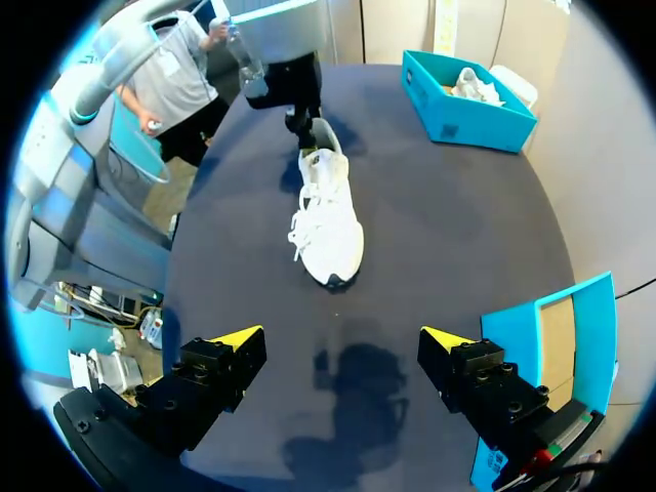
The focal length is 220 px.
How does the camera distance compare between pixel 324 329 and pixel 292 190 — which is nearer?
pixel 324 329

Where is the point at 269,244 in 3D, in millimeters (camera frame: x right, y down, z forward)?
(-136, -14, 383)

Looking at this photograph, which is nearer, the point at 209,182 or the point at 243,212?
the point at 243,212

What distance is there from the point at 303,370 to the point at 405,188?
37.8cm

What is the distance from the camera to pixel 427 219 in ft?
1.230

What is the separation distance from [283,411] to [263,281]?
0.231 m

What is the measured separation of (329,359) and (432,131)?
1.742ft

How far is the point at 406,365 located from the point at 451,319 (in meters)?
0.104

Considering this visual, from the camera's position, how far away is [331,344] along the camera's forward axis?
0.313 m

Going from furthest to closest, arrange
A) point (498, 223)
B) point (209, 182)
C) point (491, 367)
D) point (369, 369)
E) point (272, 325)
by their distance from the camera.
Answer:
point (209, 182)
point (498, 223)
point (272, 325)
point (369, 369)
point (491, 367)

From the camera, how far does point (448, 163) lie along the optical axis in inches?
16.57

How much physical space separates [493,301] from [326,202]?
332 mm

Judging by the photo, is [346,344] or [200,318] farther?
[200,318]

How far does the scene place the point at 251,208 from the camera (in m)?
0.417

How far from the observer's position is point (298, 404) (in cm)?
28.0

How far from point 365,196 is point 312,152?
0.134 metres

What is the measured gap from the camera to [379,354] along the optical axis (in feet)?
0.991

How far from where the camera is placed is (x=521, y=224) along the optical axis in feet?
1.160

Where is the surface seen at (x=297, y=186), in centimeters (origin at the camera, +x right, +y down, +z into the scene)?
(-9.3, -13.7, 42.6)

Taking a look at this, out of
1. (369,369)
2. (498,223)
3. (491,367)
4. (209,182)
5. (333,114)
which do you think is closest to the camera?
(491,367)

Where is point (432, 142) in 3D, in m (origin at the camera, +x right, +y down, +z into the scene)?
(0.218, -0.266, 0.447)

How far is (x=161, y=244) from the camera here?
0.608 meters

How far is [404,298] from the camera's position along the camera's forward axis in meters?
0.329
